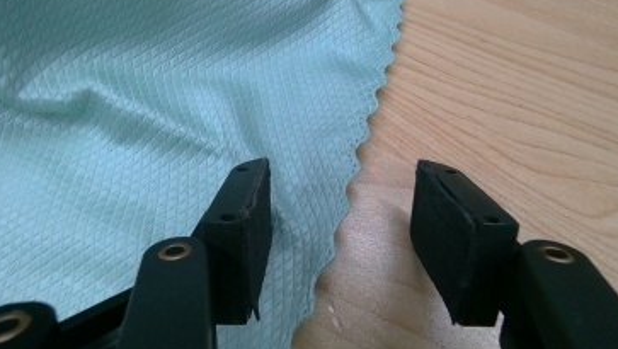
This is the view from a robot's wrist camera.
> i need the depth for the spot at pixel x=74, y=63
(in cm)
Roughly 11.9 cm.
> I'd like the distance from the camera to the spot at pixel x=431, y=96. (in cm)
About 13.5 cm.
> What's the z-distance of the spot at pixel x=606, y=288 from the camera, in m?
The camera is 0.057 m from the spot at pixel x=606, y=288.
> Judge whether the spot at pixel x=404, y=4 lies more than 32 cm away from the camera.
No.
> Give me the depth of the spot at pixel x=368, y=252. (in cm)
Maybe 10.5 cm.
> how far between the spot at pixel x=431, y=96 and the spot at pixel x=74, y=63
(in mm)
roughly 122 mm
